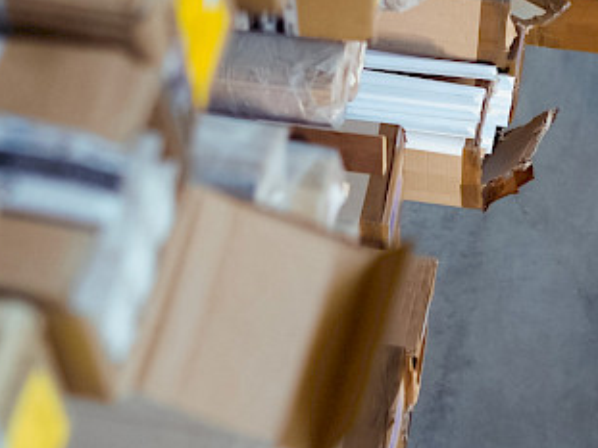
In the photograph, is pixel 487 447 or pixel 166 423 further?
pixel 487 447

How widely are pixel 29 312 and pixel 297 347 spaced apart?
1.72 feet

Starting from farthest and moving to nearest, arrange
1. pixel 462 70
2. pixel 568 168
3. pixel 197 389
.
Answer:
pixel 568 168 > pixel 462 70 > pixel 197 389

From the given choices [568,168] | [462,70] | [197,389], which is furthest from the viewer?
[568,168]

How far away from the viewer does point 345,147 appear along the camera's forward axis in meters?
2.82

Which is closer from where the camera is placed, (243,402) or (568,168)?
(243,402)

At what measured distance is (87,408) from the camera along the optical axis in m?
1.80

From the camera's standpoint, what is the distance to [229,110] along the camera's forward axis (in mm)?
2743

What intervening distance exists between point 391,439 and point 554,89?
7.87 feet

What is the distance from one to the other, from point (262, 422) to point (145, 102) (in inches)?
21.4

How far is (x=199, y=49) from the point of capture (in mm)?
1530

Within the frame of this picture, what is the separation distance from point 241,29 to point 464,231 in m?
1.97

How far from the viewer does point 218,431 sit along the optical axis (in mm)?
1721

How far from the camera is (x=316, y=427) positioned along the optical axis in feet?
5.71

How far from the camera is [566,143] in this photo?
14.8 feet

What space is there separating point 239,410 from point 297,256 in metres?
0.23

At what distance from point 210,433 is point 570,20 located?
279 centimetres

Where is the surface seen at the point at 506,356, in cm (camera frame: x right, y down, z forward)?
(68, 44, 402)

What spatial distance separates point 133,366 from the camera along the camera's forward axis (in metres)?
1.54

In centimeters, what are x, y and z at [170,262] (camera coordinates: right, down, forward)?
(-16, 5, 157)

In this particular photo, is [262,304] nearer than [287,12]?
Yes

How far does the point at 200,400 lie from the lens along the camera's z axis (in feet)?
5.37

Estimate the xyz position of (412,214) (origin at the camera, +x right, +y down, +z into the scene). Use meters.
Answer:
(0.41, -0.04, 4.42)
